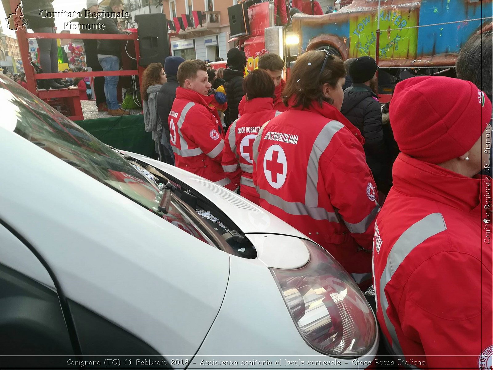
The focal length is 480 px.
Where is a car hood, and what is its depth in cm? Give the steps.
Location: (228, 202)
Edge pixels: (120, 150), (307, 238)
Size in the image = √((307 - 120)² + (238 - 150)²) = 207 px
Real size ≈ 83.0 cm
Depth = focal length · real size / size in the image = 480 · 83.0 / 207 = 192.5 cm
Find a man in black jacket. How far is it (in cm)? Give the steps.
Location: (367, 117)
Edge pixels: (356, 58), (385, 193)
Size in the image = √((385 - 356)² + (193 - 58)²) = 138 px
Real size ≈ 90.8 cm
Depth = focal length · real size / size in the image = 480 · 90.8 / 138 = 315.8 cm
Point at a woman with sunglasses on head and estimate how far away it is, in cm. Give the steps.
Location: (320, 166)
Edge pixels: (298, 58), (361, 287)
Size in the image = √((361 - 298)² + (287 - 58)²) = 238 px
Real size ≈ 106.1 cm
Depth = focal length · real size / size in the image = 480 · 106.1 / 238 = 214.0 cm
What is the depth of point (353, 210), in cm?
204.2
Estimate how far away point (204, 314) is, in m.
1.322
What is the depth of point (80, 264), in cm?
126.0
